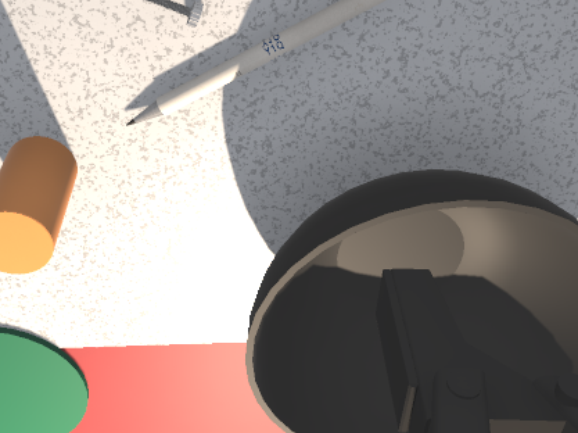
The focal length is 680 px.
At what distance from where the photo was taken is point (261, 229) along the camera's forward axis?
324mm

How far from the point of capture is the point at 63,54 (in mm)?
262

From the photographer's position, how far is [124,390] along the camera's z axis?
38.8cm

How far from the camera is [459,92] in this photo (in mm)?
289

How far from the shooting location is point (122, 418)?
15.85 inches

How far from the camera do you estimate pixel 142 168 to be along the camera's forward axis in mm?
297

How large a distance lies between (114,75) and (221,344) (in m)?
0.167

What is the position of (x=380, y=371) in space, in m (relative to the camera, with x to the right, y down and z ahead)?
(0.046, 0.079, 0.356)

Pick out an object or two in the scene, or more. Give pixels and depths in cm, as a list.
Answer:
- cylinder (25, 207): 24.4 cm
- pen (283, 42): 25.9 cm
- bolt (179, 9): 24.9 cm
- bowl (481, 274): 34.4 cm

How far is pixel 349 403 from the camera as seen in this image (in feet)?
1.131

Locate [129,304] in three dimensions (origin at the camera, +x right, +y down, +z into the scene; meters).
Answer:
(-0.082, 0.045, 0.346)

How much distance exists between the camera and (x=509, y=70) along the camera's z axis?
0.285 meters
